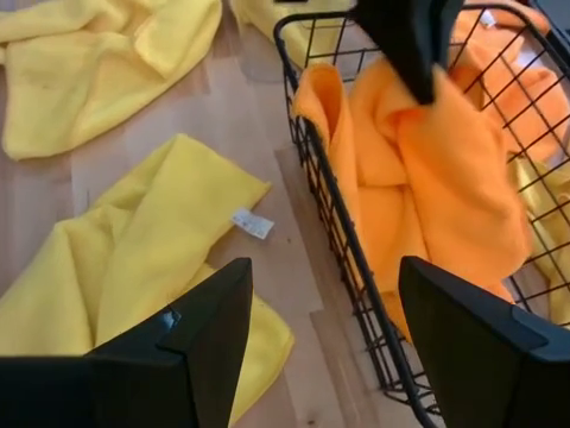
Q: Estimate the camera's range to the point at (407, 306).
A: 10 centimeters.
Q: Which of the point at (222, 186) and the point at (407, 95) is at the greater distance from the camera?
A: The point at (222, 186).
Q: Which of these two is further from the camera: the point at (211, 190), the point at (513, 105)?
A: The point at (513, 105).
